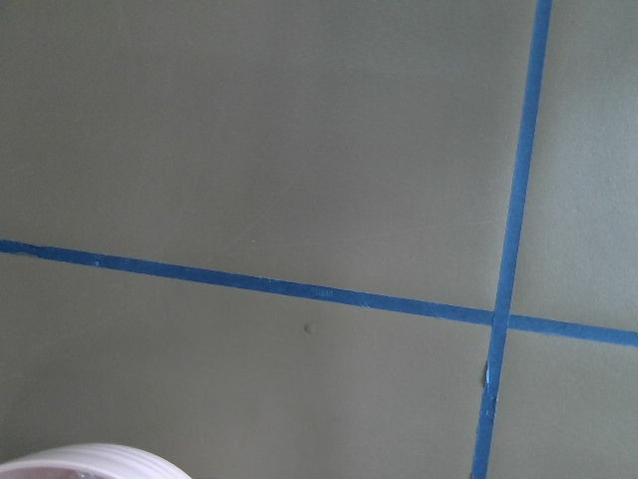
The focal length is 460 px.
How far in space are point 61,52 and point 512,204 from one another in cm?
34.3

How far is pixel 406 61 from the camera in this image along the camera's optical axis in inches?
12.70

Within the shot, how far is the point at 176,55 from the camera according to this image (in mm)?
333

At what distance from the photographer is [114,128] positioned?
1.099 feet

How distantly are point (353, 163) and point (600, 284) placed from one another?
186 millimetres

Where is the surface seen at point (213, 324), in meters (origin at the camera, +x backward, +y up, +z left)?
(-0.327, -0.062, 0.076)

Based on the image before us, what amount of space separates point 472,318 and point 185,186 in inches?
8.70

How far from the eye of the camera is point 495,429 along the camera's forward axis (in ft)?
1.02

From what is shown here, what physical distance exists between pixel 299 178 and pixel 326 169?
0.066 feet

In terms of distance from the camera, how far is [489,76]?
0.32 metres

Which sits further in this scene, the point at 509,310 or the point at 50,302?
the point at 50,302

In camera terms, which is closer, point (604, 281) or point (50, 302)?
point (604, 281)

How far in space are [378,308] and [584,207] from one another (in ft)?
0.51

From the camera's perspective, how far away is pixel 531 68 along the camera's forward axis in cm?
31.6

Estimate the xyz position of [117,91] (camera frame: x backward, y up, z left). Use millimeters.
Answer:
(-335, 107, 148)

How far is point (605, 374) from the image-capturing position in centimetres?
30.8

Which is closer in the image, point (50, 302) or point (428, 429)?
point (428, 429)

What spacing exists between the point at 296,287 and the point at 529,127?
0.20 m

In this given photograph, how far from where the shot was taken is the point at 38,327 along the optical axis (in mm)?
335

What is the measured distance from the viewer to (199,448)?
326mm

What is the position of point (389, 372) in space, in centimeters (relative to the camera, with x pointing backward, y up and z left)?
(-31.8, -9.3, -4.8)
